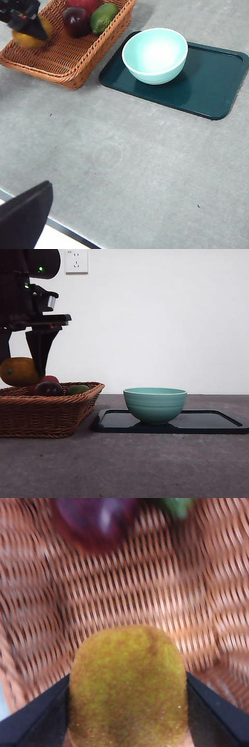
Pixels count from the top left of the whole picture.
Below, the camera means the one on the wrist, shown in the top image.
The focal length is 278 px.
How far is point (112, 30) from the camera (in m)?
0.56
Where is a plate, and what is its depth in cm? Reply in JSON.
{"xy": [210, 79], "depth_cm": 51.9}
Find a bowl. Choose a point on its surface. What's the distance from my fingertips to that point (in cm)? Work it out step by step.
Where the fingertips would meet: at (156, 189), depth ≈ 12.3 cm
Bowl: at (154, 55), depth ≈ 54.7 cm
Ahead = object depth - fingertip depth = 54.7 - 12.3 = 42.4 cm
Right of the fingertips ≈ -0.1 cm
Down from the fingertips ≈ -16.1 cm
Total distance = sqrt(ahead^2 + right^2 + down^2) = sqrt(42.4^2 + (-0.1)^2 + (-16.1)^2) = 45.4 cm
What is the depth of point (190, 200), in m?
0.40
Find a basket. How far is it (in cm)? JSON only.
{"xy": [69, 55], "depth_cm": 60.7}
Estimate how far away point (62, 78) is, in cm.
49.8
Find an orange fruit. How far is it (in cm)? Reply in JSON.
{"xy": [30, 38], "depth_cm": 56.4}
